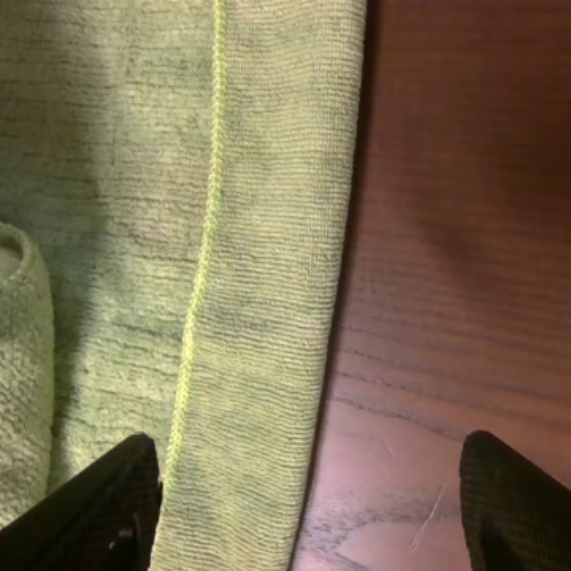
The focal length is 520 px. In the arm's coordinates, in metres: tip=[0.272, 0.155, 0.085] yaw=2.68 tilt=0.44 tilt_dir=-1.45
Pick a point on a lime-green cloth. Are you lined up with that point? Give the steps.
Lime-green cloth: pixel (111, 135)
Spot straight below the gripper: (370, 363)
Error right in the picture ≈ -0.104 m
Error up in the picture ≈ 0.087 m
Picture right, in the arm's axes = (cos(yaw), sin(yaw)) = (cos(2.68), sin(2.68)) = (-0.895, 0.445)
Picture up, in the arm's axes = (-sin(yaw), cos(yaw)) = (-0.445, -0.895)
Move = error right · picture right + error up · picture up = -0.104 · (-0.895, 0.445) + 0.087 · (-0.445, -0.895) = (0.054, -0.124) m
Goal = tip + move = (0.272, 0.155) + (0.054, -0.124) = (0.326, 0.031) m
Length of the move = √(0.054² + (-0.124)²) = 0.135 m
Lined up (within 0.02 m)? 0.135 ≥ 0.02, so no
